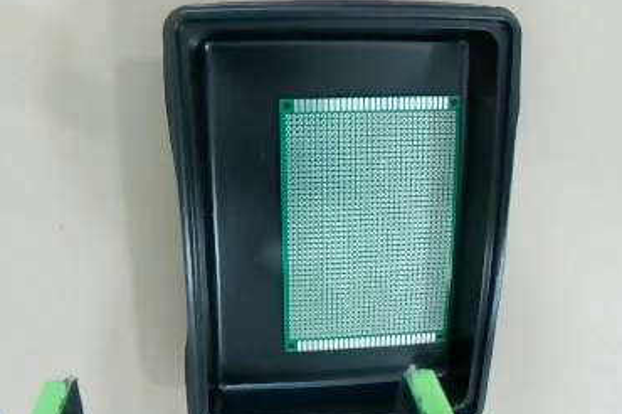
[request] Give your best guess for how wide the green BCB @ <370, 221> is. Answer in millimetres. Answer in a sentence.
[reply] The estimated width of the green BCB @ <370, 221> is 79 mm.
